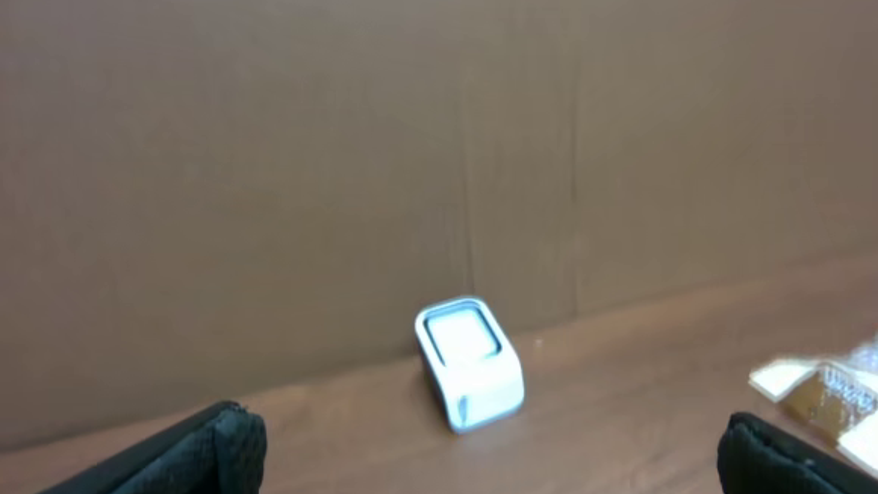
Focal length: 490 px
In reality, the white barcode scanner is nine centimetres wide.
In this image, the depth of the white barcode scanner is roughly fifty-two centimetres.
In the real world, the longest dimension of the white barcode scanner is about fourteen centimetres.
